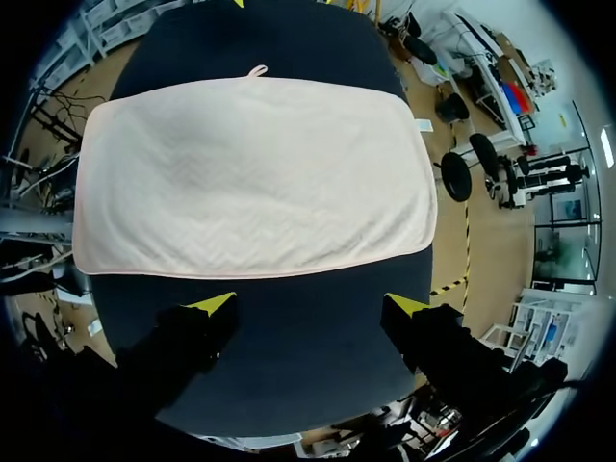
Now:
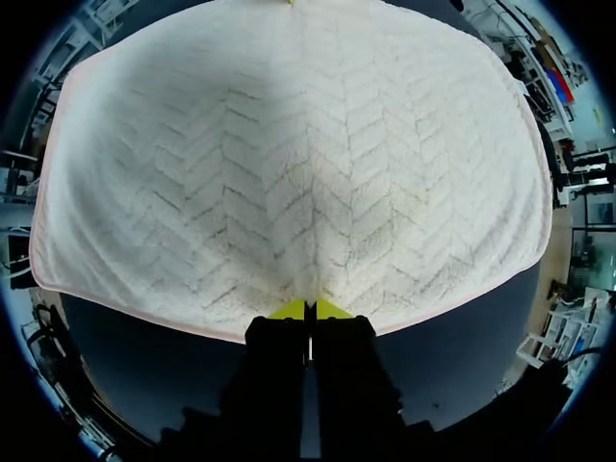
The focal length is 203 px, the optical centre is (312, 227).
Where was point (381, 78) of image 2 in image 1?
[294, 155]
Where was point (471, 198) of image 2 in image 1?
[341, 213]
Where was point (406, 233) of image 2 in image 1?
[300, 231]
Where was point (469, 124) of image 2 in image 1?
[348, 171]
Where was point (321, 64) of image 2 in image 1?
[265, 151]
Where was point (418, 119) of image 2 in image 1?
[311, 177]
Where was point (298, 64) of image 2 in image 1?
[254, 152]
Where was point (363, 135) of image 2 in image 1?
[281, 189]
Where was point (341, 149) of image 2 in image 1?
[271, 197]
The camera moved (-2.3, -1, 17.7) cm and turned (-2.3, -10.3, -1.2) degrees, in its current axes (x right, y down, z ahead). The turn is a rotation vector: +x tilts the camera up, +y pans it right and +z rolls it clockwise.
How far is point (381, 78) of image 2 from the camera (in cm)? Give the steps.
Same point in image 1: (294, 155)
Lens distortion: too large to triangulate
Depth by eye ~ 11.5 cm
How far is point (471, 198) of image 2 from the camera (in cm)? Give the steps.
Same point in image 1: (341, 213)
Lens distortion: too large to triangulate
Depth by eye ~ 12.2 cm
